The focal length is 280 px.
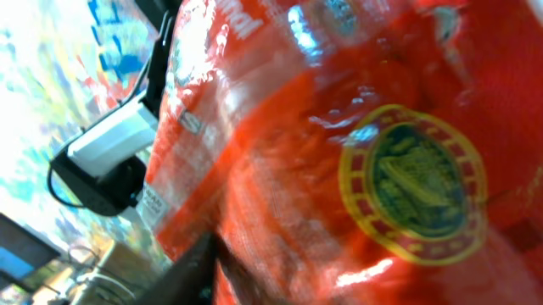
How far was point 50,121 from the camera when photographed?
1.109 m

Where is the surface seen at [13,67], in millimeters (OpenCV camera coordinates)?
(-935, -309, 1000)

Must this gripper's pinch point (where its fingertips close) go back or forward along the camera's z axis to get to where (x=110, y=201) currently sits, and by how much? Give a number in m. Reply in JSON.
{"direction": "forward", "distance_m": 0.311}

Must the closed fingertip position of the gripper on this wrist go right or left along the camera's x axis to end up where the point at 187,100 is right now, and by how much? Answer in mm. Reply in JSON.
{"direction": "left", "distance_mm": 26}

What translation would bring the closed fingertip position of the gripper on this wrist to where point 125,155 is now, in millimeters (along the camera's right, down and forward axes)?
(-181, -30, 253)

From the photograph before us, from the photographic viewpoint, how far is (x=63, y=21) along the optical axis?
889 millimetres

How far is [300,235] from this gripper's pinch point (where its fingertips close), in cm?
3.0

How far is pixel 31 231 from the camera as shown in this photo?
1.532 meters

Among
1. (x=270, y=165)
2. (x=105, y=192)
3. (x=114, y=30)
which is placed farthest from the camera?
(x=114, y=30)

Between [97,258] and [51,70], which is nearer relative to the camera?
[51,70]

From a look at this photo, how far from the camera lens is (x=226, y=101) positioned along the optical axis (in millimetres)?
80

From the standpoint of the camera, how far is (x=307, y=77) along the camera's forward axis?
0.071 meters

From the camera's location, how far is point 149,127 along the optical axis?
30.3 centimetres

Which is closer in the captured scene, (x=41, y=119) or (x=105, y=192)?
(x=105, y=192)

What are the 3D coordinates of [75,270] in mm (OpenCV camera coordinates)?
(-1143, 707, 1612)

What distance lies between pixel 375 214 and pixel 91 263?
196.8 cm

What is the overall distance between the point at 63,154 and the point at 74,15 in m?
0.758

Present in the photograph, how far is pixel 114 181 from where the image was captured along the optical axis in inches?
16.32

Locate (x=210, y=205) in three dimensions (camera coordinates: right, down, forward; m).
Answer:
(-0.019, 0.017, 0.089)

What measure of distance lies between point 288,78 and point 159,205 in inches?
2.72

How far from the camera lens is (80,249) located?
1.583m

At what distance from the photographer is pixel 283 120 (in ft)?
0.238

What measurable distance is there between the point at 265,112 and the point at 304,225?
0.102 feet

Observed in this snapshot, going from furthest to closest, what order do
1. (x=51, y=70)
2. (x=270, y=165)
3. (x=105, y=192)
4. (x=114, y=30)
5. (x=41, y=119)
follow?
(x=41, y=119) → (x=51, y=70) → (x=114, y=30) → (x=105, y=192) → (x=270, y=165)

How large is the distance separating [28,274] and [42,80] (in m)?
1.177

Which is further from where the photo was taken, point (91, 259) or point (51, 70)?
point (91, 259)

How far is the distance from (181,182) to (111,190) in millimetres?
379
